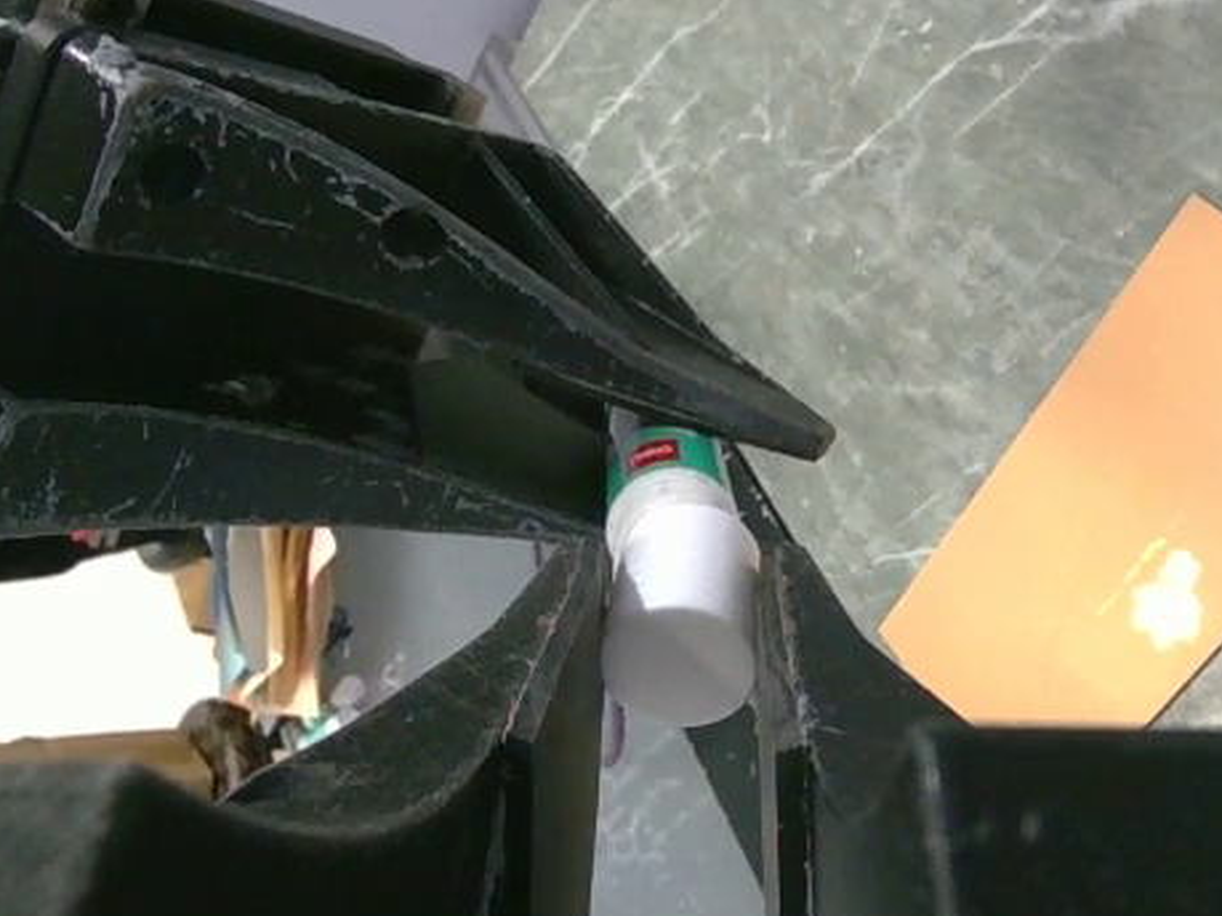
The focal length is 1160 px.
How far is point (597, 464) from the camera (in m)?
0.19
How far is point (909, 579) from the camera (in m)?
0.49
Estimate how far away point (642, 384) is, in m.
0.18
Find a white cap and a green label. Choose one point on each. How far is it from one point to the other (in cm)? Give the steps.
White cap: at (674, 637), depth ≈ 13.5 cm
Green label: at (666, 448), depth ≈ 17.6 cm
Offset in the image plane ≈ 2.1 cm
Depth offset = 17.6 - 13.5 = 4.1 cm
Total distance = √(offset in the image plane² + depth offset²) = √(2.1² + 4.1²) = 4.6 cm
